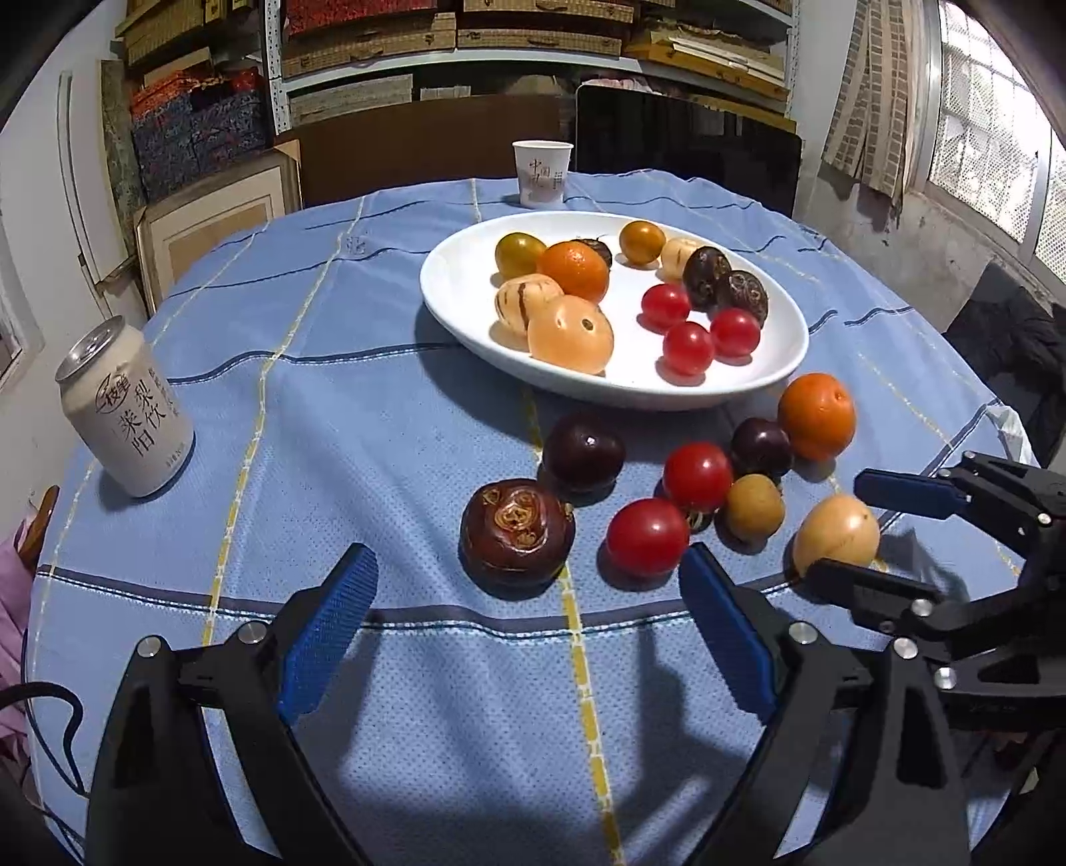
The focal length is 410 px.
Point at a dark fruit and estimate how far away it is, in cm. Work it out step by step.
Position in the image: (583, 458)
Endpoints: (552, 429), (614, 480)
Span in the image = sqrt((614 - 552)^2 + (480 - 429)^2) = 80 px
Physical span ≈ 3.3 cm
Distance = focal length * physical span / span in the image = 410 * 3.3 / 80 = 16.9 cm
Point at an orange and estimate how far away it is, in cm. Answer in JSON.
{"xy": [816, 410], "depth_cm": 16.5}
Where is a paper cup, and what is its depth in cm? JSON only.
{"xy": [541, 164], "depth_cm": 39.8}
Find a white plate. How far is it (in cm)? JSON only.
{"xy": [460, 268], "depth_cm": 26.7}
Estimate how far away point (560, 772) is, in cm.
9.7
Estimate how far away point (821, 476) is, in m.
0.180
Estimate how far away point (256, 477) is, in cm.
17.3
